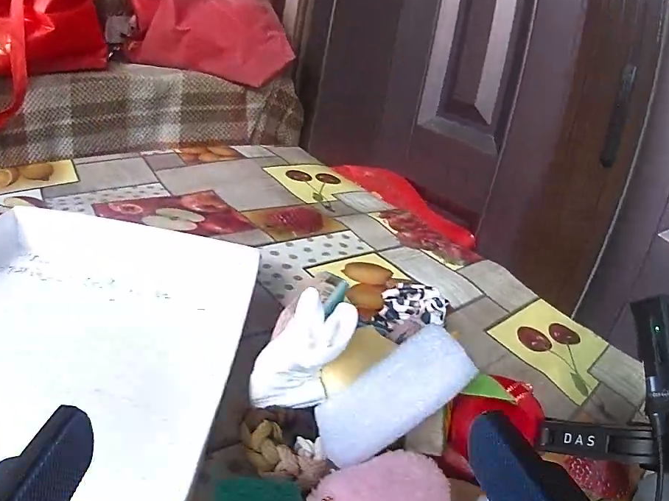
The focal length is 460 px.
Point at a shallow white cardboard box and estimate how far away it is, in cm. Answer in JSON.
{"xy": [120, 321], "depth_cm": 33.0}
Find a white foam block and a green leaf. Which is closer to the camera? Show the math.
White foam block: pixel (415, 381), depth ≈ 22.1 cm
Green leaf: pixel (484, 385), depth ≈ 25.0 cm
Depths: 22.1 < 25.0
Answer: white foam block
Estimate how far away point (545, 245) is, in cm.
55.8
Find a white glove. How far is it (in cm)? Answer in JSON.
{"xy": [284, 378], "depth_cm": 26.3}
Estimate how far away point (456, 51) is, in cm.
75.2
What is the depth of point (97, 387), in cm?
27.0
